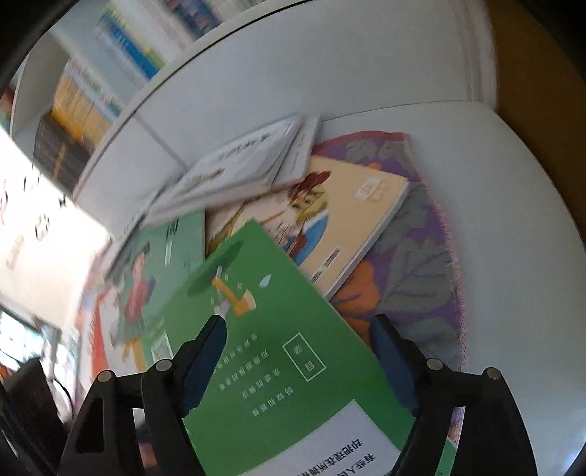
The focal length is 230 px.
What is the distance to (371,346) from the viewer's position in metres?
0.105

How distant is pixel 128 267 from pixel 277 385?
0.278 meters

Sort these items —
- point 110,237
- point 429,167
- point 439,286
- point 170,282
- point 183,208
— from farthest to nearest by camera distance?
point 110,237
point 183,208
point 170,282
point 429,167
point 439,286

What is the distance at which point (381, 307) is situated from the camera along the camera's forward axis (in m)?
0.115

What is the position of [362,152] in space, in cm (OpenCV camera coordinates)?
(6.0, -9.6, 18.1)

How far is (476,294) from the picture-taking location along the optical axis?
3.86 inches

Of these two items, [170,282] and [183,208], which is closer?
[170,282]

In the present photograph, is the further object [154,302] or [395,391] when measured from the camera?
[154,302]

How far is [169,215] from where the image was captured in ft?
0.771

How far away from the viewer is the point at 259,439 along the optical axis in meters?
0.096

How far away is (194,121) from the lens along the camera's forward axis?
0.881 feet

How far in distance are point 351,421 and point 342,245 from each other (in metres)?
0.099

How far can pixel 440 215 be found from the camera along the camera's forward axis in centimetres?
13.0

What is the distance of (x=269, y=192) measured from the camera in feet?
0.600

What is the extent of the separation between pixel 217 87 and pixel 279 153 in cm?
15.4

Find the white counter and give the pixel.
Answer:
[512, 220]

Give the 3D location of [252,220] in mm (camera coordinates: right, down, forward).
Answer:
(-33, -29, 170)

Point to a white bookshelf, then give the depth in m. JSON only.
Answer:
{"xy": [256, 84], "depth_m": 0.219}

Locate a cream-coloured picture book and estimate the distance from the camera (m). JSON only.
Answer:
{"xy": [329, 220], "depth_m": 0.146}

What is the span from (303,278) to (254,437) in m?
0.100
